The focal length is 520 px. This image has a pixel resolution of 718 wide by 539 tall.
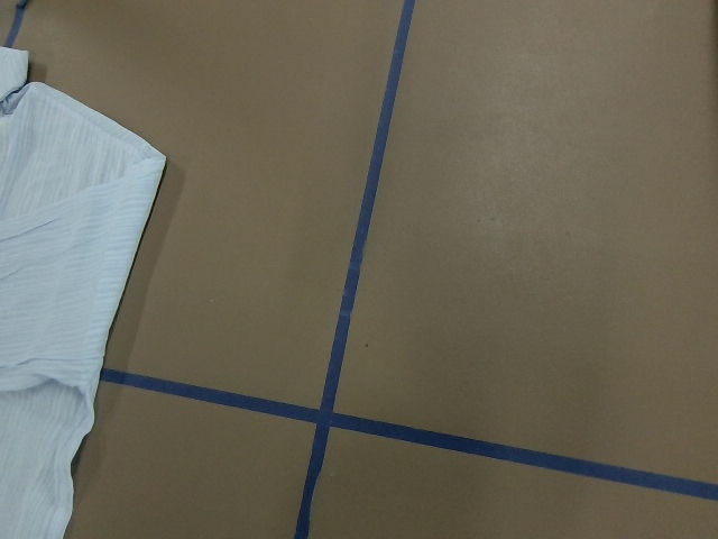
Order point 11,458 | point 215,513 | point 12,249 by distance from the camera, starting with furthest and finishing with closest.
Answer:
point 12,249, point 11,458, point 215,513

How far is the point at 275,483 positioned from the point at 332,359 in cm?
9.6

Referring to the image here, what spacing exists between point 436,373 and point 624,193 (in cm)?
19.8

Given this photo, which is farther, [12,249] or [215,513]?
[12,249]

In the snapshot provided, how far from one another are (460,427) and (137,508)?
0.797ft

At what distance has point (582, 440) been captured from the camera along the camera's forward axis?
0.351 m

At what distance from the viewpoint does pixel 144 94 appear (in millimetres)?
486

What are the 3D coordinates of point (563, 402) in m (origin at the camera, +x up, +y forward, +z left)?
(-0.093, 0.360, -0.141)

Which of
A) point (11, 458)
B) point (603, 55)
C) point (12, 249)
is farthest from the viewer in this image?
point (12, 249)

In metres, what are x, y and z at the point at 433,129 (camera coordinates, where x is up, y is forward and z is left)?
(0.115, 0.433, -0.061)

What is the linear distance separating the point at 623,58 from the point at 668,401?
0.273 meters

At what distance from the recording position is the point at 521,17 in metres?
0.451

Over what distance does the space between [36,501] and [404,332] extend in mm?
304

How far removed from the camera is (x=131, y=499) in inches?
15.04

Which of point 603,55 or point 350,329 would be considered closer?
point 350,329

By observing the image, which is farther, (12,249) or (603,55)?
(12,249)

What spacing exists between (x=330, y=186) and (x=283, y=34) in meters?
0.165

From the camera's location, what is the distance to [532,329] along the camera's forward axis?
1.236ft

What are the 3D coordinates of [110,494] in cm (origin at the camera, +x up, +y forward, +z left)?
(-16.9, 38.5, 18.6)

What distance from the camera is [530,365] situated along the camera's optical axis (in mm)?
370

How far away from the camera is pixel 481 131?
0.426 metres

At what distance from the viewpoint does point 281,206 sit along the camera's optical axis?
43.3 cm

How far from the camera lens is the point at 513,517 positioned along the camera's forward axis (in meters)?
0.344
